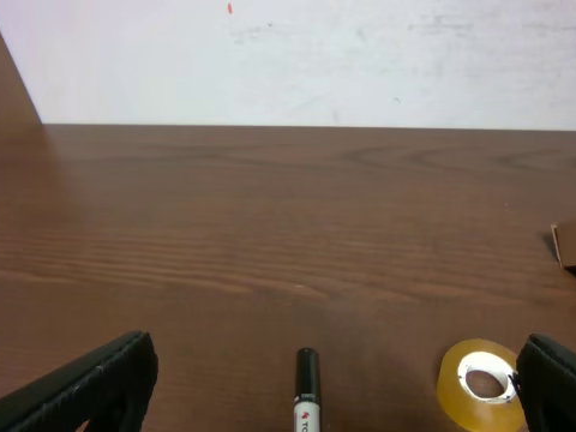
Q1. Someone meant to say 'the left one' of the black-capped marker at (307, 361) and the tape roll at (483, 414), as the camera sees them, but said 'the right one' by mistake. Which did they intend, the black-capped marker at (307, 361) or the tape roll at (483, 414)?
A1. The black-capped marker

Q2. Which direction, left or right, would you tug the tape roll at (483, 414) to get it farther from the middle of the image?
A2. Right

